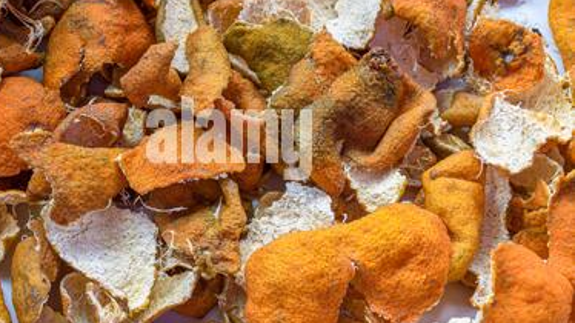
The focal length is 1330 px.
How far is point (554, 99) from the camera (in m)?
0.426
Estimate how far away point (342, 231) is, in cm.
38.7
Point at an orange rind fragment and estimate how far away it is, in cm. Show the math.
Location: (378, 277)
Edge pixels: (248, 302), (449, 245)
Apparent size = sqrt((449 - 248)**2 + (302 - 245)**2) = 209 px
True size ~ 6.0 cm
Depth = focal length * true size / apparent size = 1330 * 6.0 / 209 = 38.2 cm
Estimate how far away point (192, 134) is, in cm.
40.8
